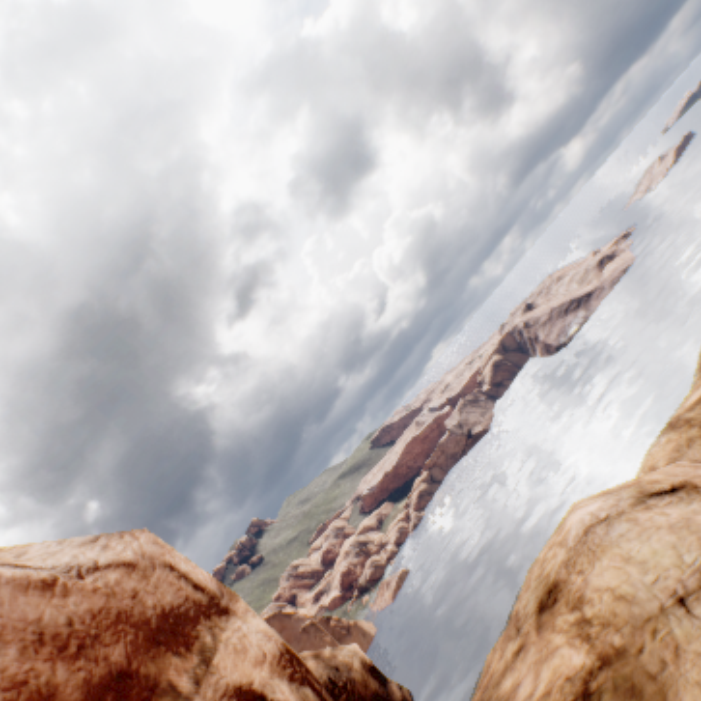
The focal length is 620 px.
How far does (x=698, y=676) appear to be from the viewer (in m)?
2.69

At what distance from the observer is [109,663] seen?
3.27 metres

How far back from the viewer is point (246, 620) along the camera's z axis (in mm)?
4385

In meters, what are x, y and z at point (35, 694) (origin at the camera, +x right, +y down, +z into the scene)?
(-1.60, 1.75, 2.95)

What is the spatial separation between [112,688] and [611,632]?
2711 mm

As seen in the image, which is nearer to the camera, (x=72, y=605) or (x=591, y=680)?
(x=591, y=680)

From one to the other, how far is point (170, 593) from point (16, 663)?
46.8 inches

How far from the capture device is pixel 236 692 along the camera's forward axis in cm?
345

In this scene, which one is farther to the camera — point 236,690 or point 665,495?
point 665,495

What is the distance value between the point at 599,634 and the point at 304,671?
1.84 metres

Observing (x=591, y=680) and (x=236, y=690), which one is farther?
(x=236, y=690)

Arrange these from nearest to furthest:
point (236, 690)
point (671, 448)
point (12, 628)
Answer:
point (12, 628) → point (236, 690) → point (671, 448)

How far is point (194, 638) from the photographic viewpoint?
3.82m

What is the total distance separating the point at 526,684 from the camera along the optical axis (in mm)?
3588

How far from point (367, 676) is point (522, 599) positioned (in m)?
1.35

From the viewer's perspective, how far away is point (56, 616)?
3431 mm

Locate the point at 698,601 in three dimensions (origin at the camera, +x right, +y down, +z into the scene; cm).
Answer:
(172, 127, 304)

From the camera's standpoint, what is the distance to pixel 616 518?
13.2ft

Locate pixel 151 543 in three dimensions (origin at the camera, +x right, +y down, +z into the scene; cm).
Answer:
(-156, 153, 465)

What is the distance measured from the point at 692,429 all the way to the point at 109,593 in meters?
5.23

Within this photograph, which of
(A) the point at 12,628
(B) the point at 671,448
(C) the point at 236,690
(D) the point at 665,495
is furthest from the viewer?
(B) the point at 671,448

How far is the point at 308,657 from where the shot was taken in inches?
186

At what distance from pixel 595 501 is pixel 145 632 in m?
3.39
